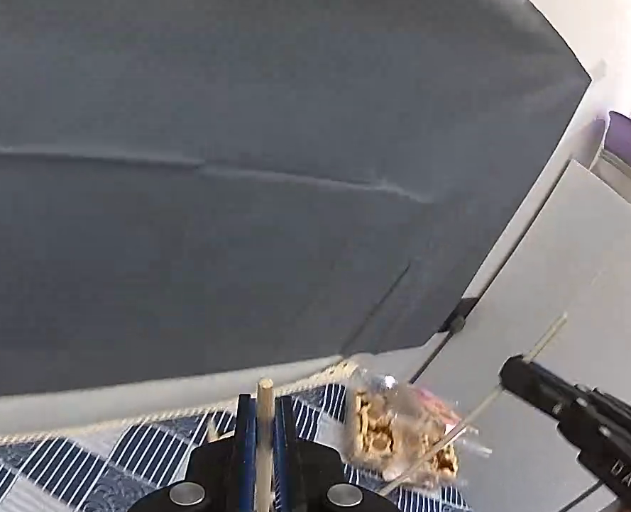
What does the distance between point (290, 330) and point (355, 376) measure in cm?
13.0

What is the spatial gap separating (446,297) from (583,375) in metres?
0.32

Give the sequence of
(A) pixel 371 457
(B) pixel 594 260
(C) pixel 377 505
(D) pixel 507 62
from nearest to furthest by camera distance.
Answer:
(C) pixel 377 505 → (D) pixel 507 62 → (A) pixel 371 457 → (B) pixel 594 260

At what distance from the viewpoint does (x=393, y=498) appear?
537 millimetres

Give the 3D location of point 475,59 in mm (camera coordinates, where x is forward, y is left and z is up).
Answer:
(448, -190, 230)

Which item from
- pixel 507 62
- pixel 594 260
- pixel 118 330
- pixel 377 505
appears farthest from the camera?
pixel 594 260

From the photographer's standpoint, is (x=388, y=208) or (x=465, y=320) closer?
(x=388, y=208)

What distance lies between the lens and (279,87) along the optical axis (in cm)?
35.4

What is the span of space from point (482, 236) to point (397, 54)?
0.41 metres

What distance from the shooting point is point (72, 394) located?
17.70 inches

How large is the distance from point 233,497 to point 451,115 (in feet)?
1.62

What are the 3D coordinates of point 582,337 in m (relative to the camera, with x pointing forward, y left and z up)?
(0.701, -0.505, -0.135)

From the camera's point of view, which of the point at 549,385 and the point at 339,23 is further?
the point at 339,23

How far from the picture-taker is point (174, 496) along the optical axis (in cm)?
7.0

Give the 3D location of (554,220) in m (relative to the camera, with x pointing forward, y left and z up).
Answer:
(0.754, -0.463, 0.077)

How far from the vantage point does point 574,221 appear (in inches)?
28.39

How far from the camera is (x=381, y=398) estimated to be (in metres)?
0.64

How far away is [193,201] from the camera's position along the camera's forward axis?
0.38m

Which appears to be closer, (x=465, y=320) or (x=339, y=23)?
(x=339, y=23)

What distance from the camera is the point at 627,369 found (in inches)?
24.40

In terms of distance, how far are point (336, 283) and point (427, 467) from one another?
0.30 metres

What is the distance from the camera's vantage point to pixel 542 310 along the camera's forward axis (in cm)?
77.2

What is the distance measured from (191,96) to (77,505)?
411 millimetres
